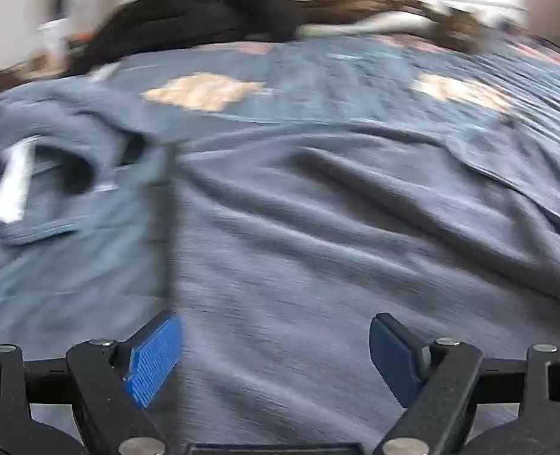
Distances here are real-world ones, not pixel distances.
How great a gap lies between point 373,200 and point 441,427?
353 mm

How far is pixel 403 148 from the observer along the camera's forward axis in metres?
0.512

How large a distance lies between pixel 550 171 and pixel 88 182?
0.528 m

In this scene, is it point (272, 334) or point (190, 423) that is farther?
point (272, 334)

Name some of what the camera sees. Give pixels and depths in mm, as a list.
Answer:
- white label (14, 181): 353 mm
- towel (384, 205): 398 mm

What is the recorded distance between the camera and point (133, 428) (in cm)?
6.6

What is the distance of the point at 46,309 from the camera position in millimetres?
317

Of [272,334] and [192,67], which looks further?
[192,67]

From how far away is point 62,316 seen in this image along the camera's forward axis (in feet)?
1.020

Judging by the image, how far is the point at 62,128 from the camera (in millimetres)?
395

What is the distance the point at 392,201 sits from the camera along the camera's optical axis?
0.393m

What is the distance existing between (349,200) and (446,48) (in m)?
1.080

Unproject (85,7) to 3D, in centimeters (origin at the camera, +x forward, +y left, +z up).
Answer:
(161.6, 82.6, 92.5)

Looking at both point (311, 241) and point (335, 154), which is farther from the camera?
point (335, 154)

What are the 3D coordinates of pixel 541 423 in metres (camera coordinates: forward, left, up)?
(0.062, -0.044, -0.034)

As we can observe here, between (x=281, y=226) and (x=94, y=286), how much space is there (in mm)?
165

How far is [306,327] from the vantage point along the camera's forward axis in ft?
0.916

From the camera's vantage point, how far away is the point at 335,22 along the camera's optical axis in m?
1.346
